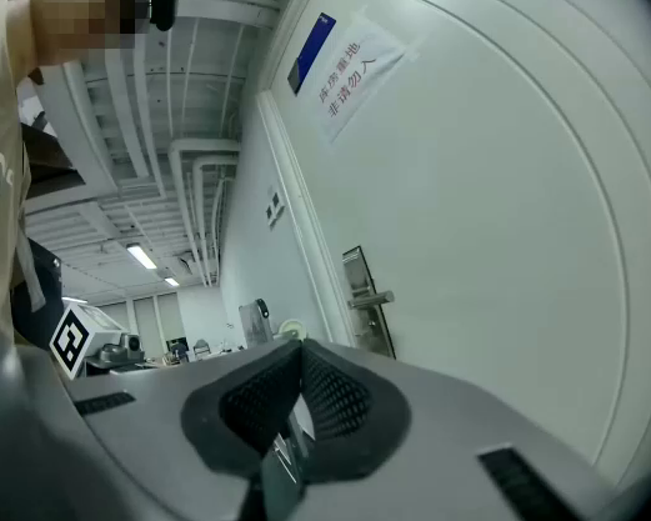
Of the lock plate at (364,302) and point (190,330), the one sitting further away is point (190,330).
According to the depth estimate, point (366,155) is 15.5in from the camera.
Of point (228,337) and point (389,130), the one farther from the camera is point (228,337).
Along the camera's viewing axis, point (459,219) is 11.0in out.
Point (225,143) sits 44.0in from the camera.
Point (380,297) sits 14.6in from the camera.
